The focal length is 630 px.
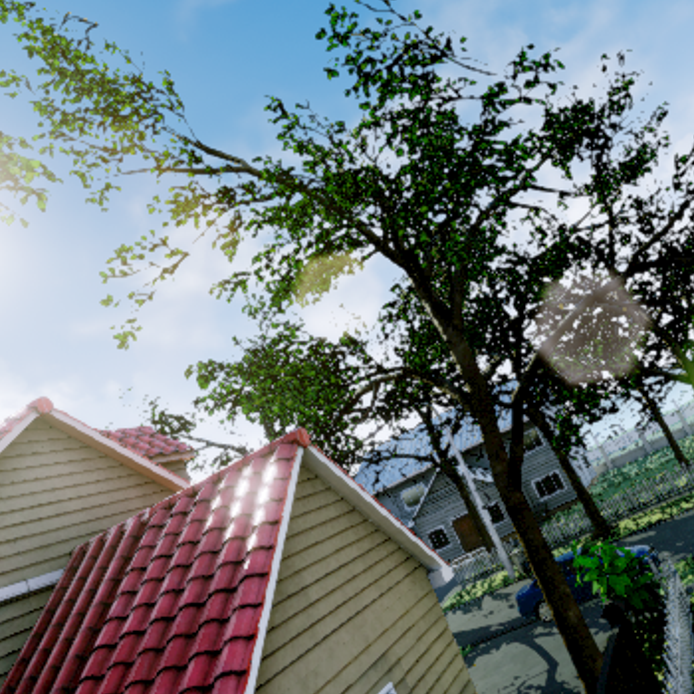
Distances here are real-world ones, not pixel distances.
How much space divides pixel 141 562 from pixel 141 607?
1102 millimetres

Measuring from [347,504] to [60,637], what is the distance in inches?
187

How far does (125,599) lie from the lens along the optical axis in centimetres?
1056

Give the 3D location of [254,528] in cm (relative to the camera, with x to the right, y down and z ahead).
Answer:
(-122, 258, 963)

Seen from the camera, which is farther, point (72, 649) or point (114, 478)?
point (114, 478)

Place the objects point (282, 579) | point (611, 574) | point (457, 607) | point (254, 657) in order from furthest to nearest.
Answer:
point (457, 607) > point (611, 574) > point (282, 579) > point (254, 657)

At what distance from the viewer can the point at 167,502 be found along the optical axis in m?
12.0

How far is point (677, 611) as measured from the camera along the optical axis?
11955 millimetres

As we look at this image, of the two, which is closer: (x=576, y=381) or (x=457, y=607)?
(x=576, y=381)

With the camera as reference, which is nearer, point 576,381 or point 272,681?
point 272,681

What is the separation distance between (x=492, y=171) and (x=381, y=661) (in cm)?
801

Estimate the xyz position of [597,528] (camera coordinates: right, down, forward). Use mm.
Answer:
(11121, 7941, 26893)

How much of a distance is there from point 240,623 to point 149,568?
2978 mm

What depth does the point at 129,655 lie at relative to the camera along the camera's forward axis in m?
9.49

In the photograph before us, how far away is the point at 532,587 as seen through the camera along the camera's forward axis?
1946 cm

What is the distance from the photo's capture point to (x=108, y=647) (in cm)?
998

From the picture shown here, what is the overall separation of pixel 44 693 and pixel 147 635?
200cm

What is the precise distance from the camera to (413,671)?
10983 millimetres

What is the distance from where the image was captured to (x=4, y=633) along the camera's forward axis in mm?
11506

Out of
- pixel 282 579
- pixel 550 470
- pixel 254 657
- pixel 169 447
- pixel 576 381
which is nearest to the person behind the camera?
pixel 254 657

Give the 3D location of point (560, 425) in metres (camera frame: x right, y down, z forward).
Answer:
(4.88, 1.76, 13.87)

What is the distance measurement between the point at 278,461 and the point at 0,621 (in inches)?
205

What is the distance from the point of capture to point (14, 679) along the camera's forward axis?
36.0ft
